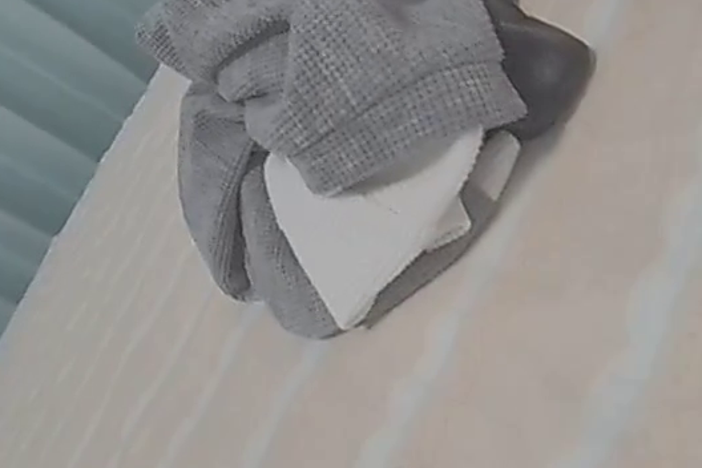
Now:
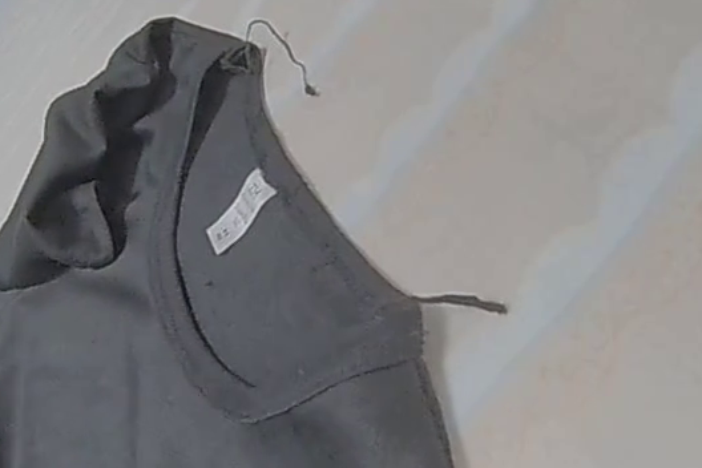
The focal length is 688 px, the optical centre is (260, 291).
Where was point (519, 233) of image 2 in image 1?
out of view
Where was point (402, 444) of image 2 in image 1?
out of view
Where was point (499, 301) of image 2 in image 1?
out of view
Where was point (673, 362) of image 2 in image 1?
out of view
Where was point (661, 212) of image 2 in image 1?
out of view
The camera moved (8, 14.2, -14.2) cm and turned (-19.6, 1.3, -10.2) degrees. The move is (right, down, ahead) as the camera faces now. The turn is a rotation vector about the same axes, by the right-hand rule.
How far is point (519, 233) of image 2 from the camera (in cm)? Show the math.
Same point in image 1: out of view, so can't triangulate
Estimated depth ≈ 16.3 cm
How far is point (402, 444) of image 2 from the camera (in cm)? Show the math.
Same point in image 1: out of view, so can't triangulate
Estimated depth ≈ 15.3 cm
